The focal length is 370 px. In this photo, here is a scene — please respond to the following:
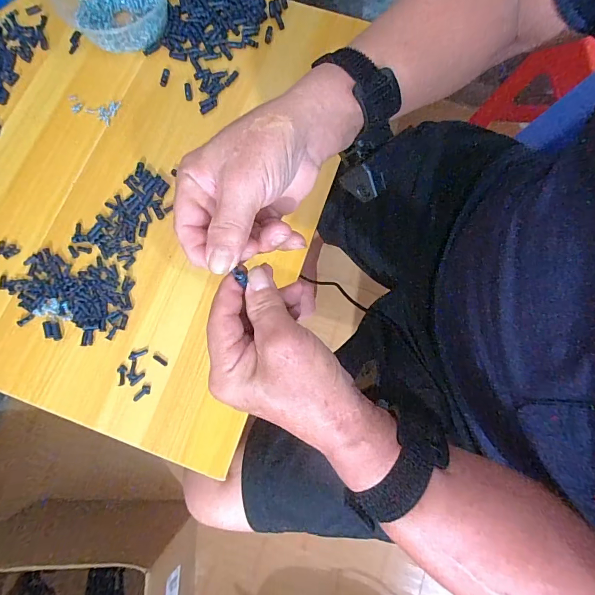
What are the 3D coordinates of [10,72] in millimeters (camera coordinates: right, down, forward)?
(-373, -294, 457)

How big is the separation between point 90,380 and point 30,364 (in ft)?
0.222

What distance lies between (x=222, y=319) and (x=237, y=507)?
255 millimetres

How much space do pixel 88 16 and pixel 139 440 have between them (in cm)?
52.3

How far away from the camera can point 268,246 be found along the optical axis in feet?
0.830

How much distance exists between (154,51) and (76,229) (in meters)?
0.256

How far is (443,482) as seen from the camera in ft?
0.753

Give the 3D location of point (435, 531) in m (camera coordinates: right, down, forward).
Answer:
(0.078, 0.130, 0.223)

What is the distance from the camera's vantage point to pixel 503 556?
0.217m

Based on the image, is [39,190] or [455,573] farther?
[39,190]

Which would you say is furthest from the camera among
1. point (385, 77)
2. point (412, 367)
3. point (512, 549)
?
point (412, 367)

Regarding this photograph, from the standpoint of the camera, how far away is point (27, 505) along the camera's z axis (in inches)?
31.95

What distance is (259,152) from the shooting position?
21.2 centimetres

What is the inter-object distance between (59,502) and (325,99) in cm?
97.2

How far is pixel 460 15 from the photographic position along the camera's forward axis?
24.2 centimetres

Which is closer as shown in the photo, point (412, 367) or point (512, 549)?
point (512, 549)

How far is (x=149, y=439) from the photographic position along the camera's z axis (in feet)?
1.306

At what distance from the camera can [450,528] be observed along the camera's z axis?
0.221m

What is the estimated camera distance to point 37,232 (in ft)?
1.397

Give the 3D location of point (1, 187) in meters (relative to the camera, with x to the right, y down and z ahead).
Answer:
(-0.354, -0.134, 0.433)

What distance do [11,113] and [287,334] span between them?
1.603ft

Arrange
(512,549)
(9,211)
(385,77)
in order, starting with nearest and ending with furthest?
1. (512,549)
2. (385,77)
3. (9,211)

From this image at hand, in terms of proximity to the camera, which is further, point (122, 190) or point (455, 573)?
point (122, 190)
